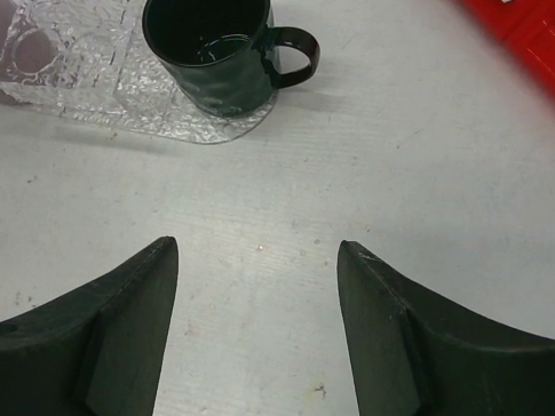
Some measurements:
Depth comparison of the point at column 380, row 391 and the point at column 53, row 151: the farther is the point at column 53, row 151.
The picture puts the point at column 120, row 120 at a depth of 37.8 cm.
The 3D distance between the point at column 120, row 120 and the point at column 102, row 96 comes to 8.1 cm.
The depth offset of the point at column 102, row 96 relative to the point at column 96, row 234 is -6.0 cm.
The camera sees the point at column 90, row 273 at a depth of 35.1 cm.
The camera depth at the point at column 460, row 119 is 34.3 cm.
